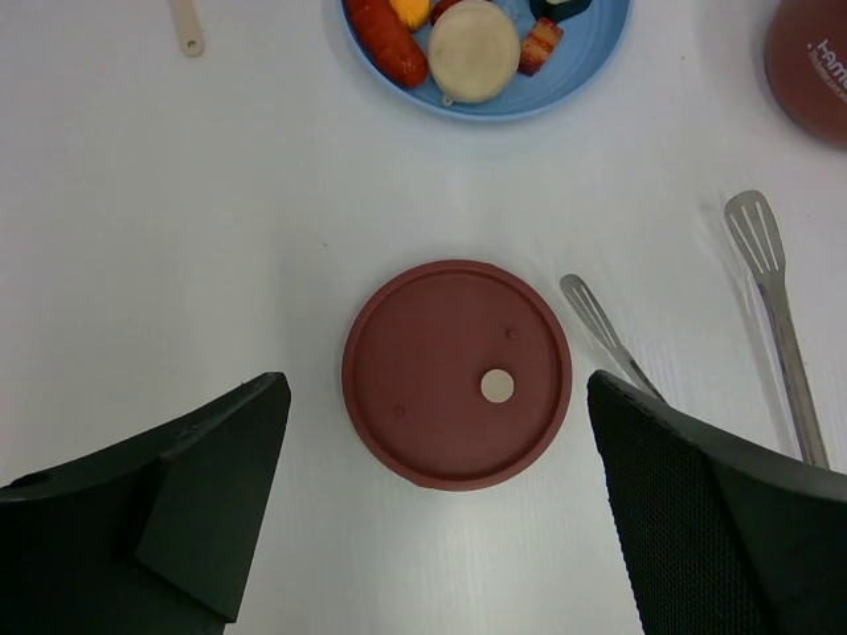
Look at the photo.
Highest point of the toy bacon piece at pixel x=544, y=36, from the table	0.02 m
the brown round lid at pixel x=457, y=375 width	0.14 m
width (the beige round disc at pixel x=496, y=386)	0.02 m
